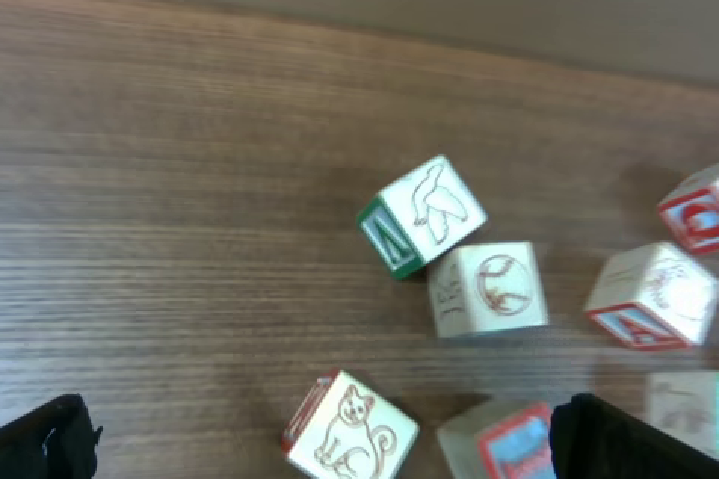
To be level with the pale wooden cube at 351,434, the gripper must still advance 3.8 cm.
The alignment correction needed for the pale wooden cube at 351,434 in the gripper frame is 0.6 cm right and 4.4 cm down.
